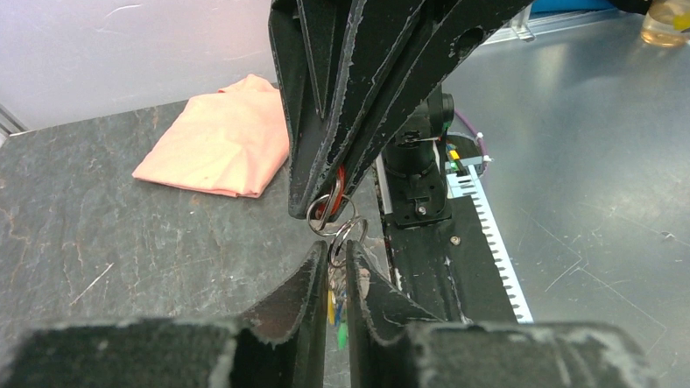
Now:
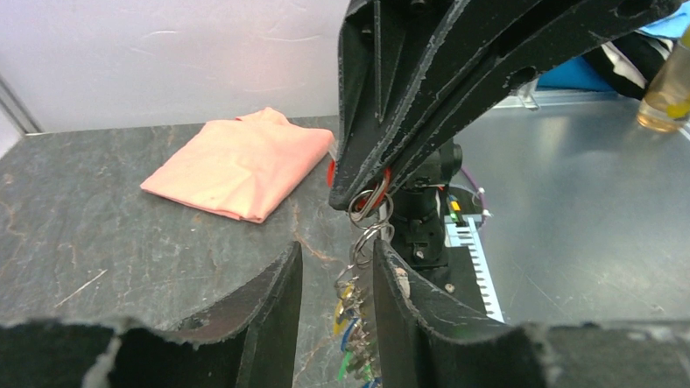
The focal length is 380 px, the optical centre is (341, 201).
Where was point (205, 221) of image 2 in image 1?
[202, 202]
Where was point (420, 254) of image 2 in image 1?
[422, 209]
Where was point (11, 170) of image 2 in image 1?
[2, 174]
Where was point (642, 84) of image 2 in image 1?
out of view
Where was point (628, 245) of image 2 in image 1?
[636, 174]
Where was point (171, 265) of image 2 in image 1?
[175, 251]
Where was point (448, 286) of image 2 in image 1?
[454, 239]
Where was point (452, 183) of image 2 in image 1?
[449, 131]
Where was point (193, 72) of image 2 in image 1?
[167, 47]
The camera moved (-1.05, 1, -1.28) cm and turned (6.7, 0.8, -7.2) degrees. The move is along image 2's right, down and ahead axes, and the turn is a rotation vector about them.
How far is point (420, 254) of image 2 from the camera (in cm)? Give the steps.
Same point in image 1: (422, 209)
Lens distortion: small
Corrected for the turn = (422, 209) rotated by (-6.7, -0.8, 7.2) degrees = (413, 263)
Disparity in y = 263 - 254 = 9 px, too small to triangulate
Depth by eye ≈ 47.3 cm
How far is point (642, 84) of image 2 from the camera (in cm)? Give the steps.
Same point in image 1: out of view, so can't triangulate
Depth by eye ≈ 64.4 cm
